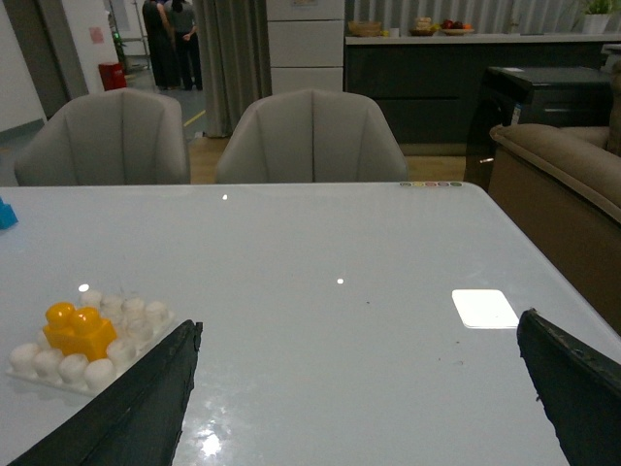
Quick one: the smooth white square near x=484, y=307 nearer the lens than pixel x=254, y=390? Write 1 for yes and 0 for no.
0
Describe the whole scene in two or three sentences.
A shiny white table fills most of the view, with a yellow studded block on a white studded plate at the left and a white square on the right. Two dark gripper fingers reach in from the bottom corners. Behind the table are two grey chairs, a brown sofa, a dark counter with items on top, and people standing in the distance at the upper left.
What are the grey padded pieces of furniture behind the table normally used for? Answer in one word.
Sitting
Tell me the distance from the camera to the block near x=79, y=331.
15.8 inches
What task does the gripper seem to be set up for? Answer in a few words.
Handling toy building blocks
